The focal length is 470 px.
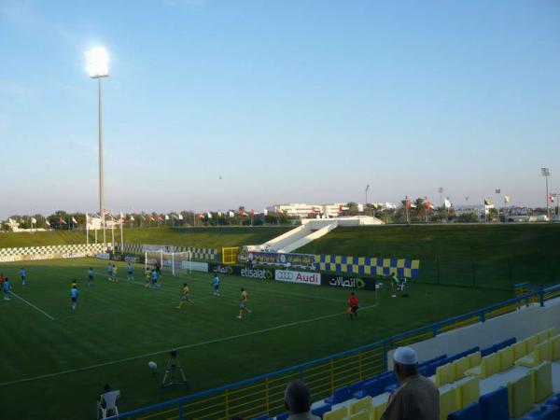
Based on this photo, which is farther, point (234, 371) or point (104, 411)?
point (234, 371)

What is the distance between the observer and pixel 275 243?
62.1 meters

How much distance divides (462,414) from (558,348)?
7.73 meters

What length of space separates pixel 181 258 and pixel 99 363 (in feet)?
105

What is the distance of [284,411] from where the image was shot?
510 inches

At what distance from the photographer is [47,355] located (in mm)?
18797

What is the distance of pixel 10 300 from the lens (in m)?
32.0

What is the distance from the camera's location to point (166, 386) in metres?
14.7

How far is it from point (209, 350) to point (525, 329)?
1235 centimetres

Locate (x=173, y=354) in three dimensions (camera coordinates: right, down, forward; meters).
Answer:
(-3.08, 4.15, 13.63)

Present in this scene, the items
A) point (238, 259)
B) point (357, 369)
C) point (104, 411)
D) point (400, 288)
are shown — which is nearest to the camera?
point (104, 411)

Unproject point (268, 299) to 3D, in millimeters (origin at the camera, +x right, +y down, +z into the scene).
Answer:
(-764, 5840, 31016)

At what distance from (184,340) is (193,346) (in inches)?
48.7

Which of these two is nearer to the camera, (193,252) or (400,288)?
(400,288)

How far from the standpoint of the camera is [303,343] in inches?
779

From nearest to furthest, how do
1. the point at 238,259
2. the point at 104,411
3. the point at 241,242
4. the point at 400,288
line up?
the point at 104,411 → the point at 400,288 → the point at 238,259 → the point at 241,242

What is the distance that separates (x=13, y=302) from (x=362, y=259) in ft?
85.2

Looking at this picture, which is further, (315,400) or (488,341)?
(488,341)

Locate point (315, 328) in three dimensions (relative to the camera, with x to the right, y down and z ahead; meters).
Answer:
(1.71, 5.62, 22.55)

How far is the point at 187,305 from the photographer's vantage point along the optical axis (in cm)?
2898

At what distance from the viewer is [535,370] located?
869 cm

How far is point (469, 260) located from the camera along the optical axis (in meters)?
42.7

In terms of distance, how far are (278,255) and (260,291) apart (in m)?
13.6
